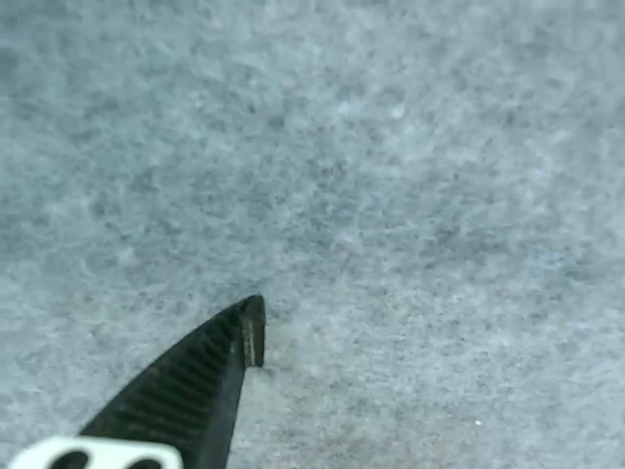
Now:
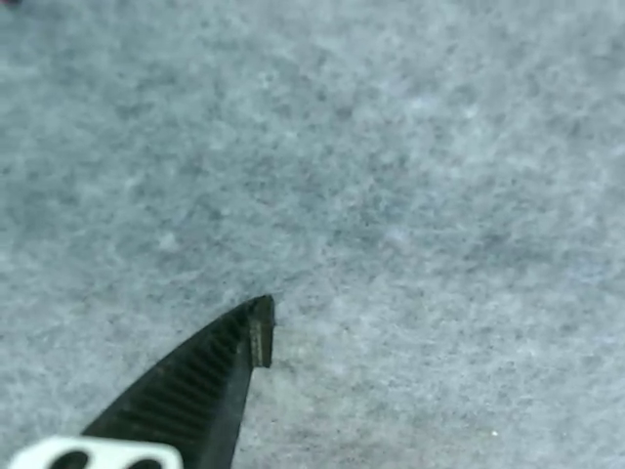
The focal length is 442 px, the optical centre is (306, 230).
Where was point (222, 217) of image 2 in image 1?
[177, 231]
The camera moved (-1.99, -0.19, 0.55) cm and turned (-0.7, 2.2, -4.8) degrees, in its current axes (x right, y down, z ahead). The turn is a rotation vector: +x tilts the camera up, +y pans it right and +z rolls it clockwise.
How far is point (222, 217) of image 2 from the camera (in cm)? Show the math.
In image 1: (177, 231)
Lens distortion: small
Corrected for the turn = (177, 231) rotated by (0.7, -2.2, 4.8) degrees = (159, 214)
Disparity in x = 159 - 222 = -63 px
Pixels from centre = 159 - 306 = -147 px
Depth = (focal length * move right - pixels from centre * move ahead) / disparity = (442 * (-1.99) - (-147) * 0.55) / (-63) = (-879.58 - (-80.85)) / (-63) = -798.73 / (-63) = 12.7 cm
